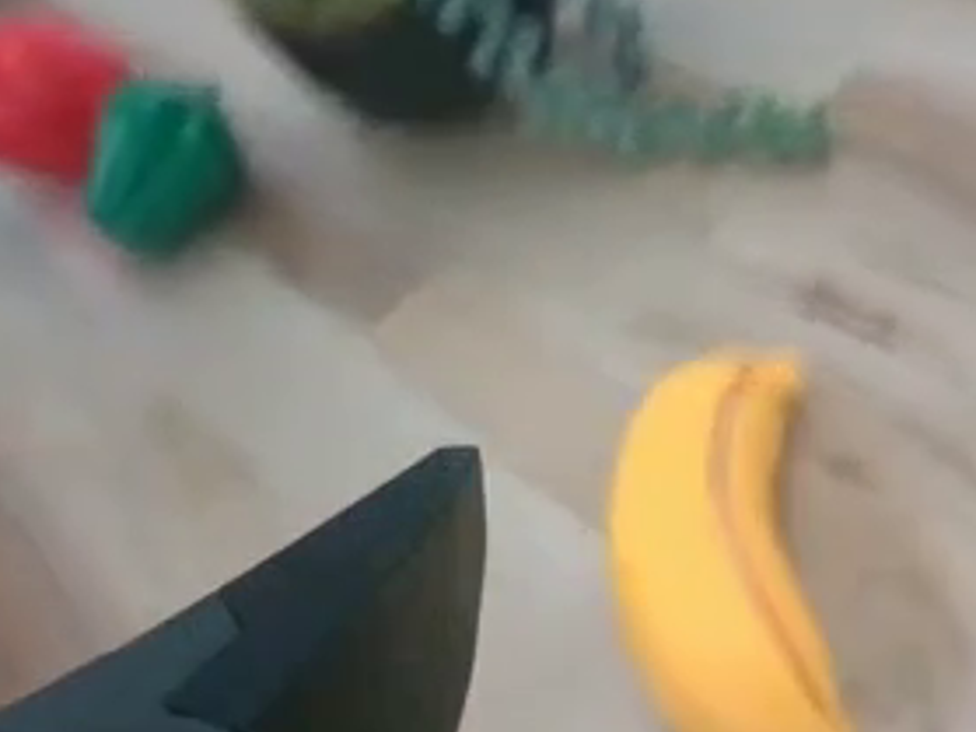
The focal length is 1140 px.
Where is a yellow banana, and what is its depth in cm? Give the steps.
Position in the image: (722, 569)
Edges: (618, 597), (795, 572)
Size in pixels = √((795 - 618)² + (597 - 572)²) = 179 px
Physical size ≈ 3.4 cm
Distance = focal length × physical size / size in pixels = 1140 × 3.4 / 179 = 21.7 cm
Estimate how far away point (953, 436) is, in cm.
25.2
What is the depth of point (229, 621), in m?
0.070
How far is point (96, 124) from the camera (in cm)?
38.9
